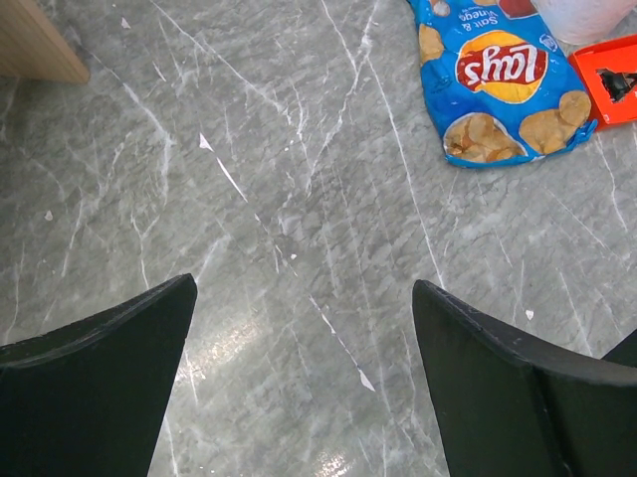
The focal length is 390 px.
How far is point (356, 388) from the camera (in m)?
0.365
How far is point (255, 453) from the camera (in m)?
0.347
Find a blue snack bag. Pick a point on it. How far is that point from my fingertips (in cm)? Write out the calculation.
Where the fingertips would meet: at (301, 287), depth ≈ 14.9 cm
Blue snack bag: at (508, 101), depth ≈ 42.6 cm
Forward = object depth - fingertip depth = 42.6 - 14.9 = 27.7 cm
Right of the fingertips ≈ 21.6 cm
Down from the fingertips ≈ -17.1 cm
Total distance = √(forward² + right² + down²) = √(27.7² + 21.6² + (-17.1)²) = 39.1 cm
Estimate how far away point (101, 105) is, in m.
0.439
